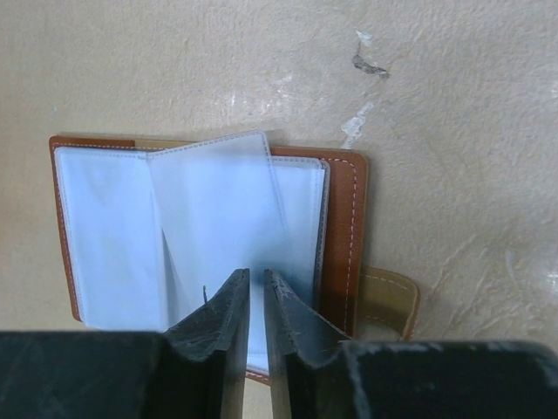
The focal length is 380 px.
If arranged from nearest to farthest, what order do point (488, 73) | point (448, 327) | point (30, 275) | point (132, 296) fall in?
point (488, 73)
point (448, 327)
point (132, 296)
point (30, 275)

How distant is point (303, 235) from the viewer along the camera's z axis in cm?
13.7

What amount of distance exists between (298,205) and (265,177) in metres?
0.016

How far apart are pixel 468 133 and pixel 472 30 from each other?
0.029m

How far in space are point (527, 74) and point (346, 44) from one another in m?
0.052

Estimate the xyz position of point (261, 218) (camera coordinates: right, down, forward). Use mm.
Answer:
(-7, 3, 142)

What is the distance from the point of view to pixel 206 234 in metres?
0.156

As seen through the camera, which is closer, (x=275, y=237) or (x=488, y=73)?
(x=488, y=73)

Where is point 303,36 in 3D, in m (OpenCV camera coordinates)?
(0.008, -0.058, 0.128)

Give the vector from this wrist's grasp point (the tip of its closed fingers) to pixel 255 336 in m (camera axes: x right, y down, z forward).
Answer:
(-0.001, 0.025, 0.012)

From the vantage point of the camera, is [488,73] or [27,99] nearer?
[488,73]

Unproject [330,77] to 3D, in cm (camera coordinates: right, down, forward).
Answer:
(1.7, -4.4, 12.7)

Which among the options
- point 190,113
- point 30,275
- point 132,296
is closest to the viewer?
point 190,113

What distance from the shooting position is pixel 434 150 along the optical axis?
0.394 feet

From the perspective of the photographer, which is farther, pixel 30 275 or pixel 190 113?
pixel 30 275

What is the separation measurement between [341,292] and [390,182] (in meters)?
0.043

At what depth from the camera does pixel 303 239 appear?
0.137 meters

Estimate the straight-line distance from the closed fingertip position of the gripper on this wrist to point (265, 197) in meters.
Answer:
0.034

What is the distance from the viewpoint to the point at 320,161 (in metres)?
0.130

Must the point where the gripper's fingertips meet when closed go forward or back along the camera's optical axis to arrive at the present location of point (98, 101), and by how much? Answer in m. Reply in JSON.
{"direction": "forward", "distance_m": 0.024}

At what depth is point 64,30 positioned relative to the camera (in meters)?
0.169

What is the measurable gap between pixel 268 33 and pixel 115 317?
15.8 cm

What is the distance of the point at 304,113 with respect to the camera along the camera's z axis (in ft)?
0.439

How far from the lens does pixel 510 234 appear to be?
117mm

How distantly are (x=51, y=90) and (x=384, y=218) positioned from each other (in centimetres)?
16.9

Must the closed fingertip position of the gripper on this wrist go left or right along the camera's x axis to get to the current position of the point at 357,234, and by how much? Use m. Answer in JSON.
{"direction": "right", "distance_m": 0.036}

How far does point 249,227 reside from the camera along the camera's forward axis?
5.72 inches
